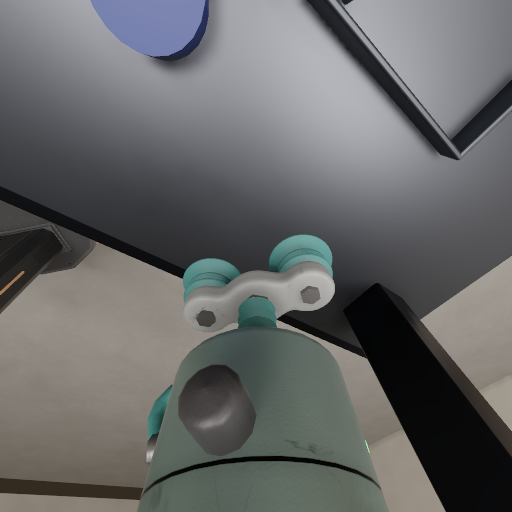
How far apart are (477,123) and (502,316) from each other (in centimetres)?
255.6

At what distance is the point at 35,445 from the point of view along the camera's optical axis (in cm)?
251.4

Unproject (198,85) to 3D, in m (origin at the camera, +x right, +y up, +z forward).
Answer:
(-0.062, 0.183, 0.269)

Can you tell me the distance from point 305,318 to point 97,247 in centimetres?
127.4

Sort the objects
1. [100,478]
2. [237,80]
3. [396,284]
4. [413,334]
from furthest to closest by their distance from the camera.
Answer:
1. [100,478]
2. [396,284]
3. [413,334]
4. [237,80]

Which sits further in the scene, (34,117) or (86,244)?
(86,244)

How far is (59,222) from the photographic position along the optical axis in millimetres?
338

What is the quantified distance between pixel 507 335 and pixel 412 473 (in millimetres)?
2016

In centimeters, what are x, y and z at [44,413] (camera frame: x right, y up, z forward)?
(-185.7, -138.3, 219.9)

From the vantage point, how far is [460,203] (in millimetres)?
384

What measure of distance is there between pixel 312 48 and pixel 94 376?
2.458m

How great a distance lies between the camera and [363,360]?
222.1 cm

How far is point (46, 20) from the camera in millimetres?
230

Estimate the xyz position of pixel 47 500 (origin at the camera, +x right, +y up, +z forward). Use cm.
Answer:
(-274.3, -321.6, 329.4)

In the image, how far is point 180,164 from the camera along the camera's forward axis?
312mm

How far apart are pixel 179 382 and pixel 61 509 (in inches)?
208.51

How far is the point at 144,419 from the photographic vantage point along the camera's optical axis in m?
2.433

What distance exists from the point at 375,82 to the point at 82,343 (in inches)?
84.33

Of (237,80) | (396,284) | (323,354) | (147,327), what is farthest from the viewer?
(147,327)

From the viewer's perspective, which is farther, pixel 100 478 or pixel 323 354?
pixel 100 478

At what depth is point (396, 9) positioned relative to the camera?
0.250 metres

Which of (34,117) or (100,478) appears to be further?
(100,478)

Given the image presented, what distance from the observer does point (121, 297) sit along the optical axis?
154.6 cm
